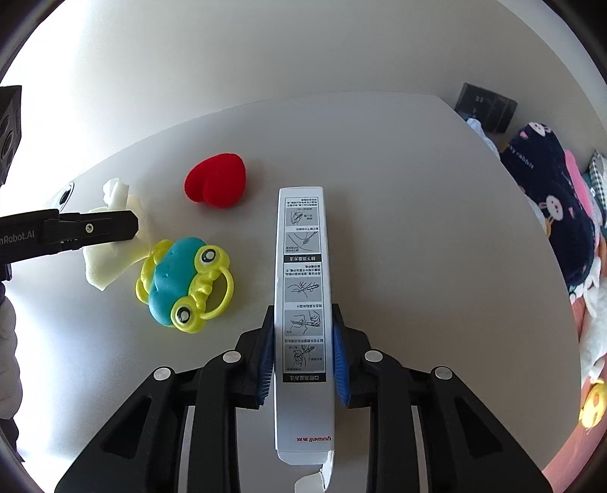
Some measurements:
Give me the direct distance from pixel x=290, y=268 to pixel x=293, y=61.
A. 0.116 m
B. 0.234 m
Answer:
B
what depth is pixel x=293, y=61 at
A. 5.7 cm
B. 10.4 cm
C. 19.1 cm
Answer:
C
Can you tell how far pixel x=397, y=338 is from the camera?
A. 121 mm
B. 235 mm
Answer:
A
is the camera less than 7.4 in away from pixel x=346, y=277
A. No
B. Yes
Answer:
B
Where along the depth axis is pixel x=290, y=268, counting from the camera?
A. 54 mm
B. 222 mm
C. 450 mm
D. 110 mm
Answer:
D
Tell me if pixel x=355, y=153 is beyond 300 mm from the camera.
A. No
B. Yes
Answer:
A
